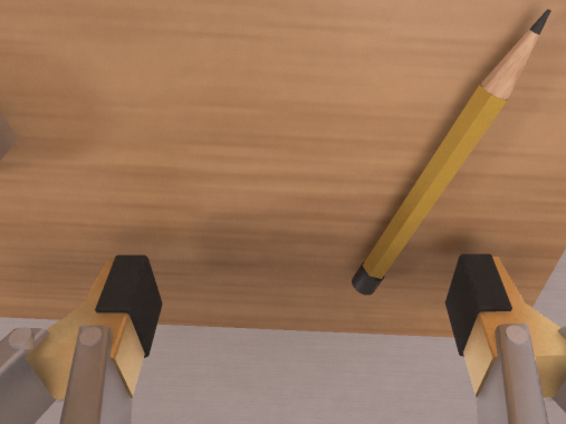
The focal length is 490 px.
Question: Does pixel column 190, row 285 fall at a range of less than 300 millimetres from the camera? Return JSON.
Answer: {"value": true}

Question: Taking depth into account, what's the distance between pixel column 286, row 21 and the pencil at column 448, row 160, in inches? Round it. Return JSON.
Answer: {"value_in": 2}

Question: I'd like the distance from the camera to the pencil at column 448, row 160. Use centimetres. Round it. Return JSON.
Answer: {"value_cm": 11}

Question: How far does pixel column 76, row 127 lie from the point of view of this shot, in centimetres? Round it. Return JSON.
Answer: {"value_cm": 12}

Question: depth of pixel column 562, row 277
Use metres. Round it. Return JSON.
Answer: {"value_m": 0.14}

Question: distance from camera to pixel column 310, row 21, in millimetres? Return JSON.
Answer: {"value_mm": 97}

